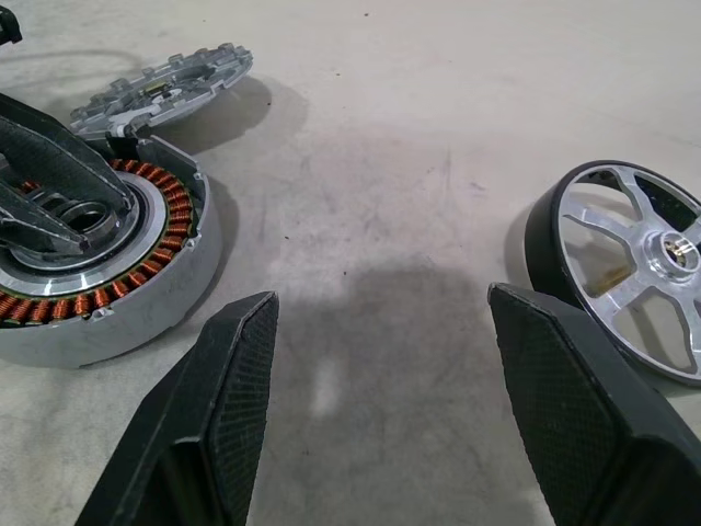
**Question:** Need the closer of the rotor at (630, 275) and the surface at (167, 423) to the camera. Tell me briefly.
**Answer:** The surface at (167, 423) is nearer.

**Question:** Need the closer of the surface at (589, 423) and the surface at (600, 289) to the camera. Tell me briefly.
**Answer:** The surface at (589, 423) is nearer.

**Question:** Need the closer of the surface at (472, 402) and the surface at (340, 217) to the camera. Tell me briefly.
**Answer:** The surface at (472, 402) is nearer.

**Question:** Quick one: depth of the surface at (77, 178)? Tell me briefly.
**Answer:** It's roughly 14.3 centimetres from the lens.

**Question:** What distance is there between the rotor at (630, 275) and the surface at (600, 289)? Tell me briefly.
**Answer:** 1.1 centimetres or so.

**Question:** Looking at this photo, what's the depth of the surface at (529, 246)? Tell me briefly.
**Answer:** Its depth is about 14.5 centimetres.

